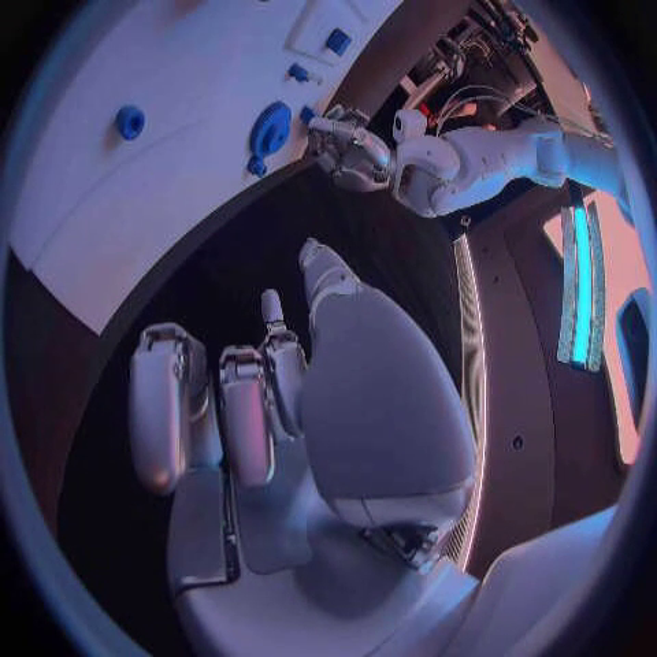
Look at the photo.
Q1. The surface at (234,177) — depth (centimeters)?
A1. 19.1 centimeters

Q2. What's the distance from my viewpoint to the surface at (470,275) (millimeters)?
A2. 1558 millimeters

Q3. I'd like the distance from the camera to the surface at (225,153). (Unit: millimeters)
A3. 145 millimeters

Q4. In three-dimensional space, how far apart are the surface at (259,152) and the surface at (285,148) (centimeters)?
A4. 9.2 centimeters

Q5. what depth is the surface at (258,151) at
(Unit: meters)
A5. 0.174 meters

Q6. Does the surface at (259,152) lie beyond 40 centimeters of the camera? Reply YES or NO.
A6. NO

